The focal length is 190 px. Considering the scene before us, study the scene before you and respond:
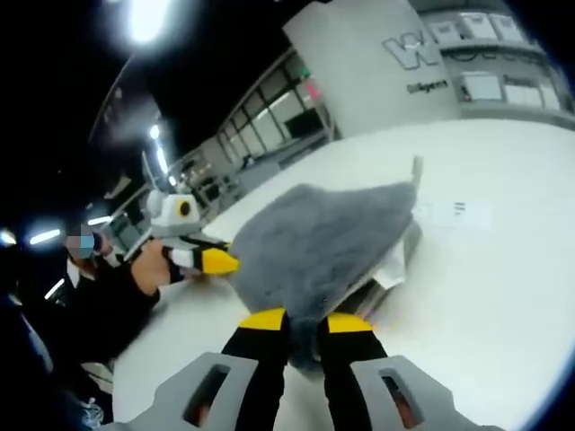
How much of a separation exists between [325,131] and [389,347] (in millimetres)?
2651

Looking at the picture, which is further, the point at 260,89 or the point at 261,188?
the point at 260,89

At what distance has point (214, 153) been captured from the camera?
5.143 m

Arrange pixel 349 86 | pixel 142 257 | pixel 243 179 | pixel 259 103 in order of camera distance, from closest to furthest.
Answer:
pixel 142 257 → pixel 349 86 → pixel 243 179 → pixel 259 103

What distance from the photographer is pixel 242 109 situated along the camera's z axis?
4.173 m

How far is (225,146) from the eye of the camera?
214.84 inches

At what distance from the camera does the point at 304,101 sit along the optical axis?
10.060 feet

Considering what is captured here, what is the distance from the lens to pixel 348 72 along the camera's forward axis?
1758mm

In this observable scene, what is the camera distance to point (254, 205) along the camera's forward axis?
55.8 cm

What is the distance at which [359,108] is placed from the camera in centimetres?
202.9

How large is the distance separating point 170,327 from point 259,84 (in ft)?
15.193

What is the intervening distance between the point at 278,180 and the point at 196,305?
55.0cm

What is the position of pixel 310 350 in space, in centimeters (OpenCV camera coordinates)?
(0.6, 7.5, 9.6)

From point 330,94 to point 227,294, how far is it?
2.666 metres

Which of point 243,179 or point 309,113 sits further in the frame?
point 309,113

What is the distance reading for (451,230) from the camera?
0.480 feet

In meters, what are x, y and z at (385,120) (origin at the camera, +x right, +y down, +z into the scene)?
(1.080, -1.315, 1.957)

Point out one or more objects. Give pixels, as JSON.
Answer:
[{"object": "white tag", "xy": [393, 268]}]
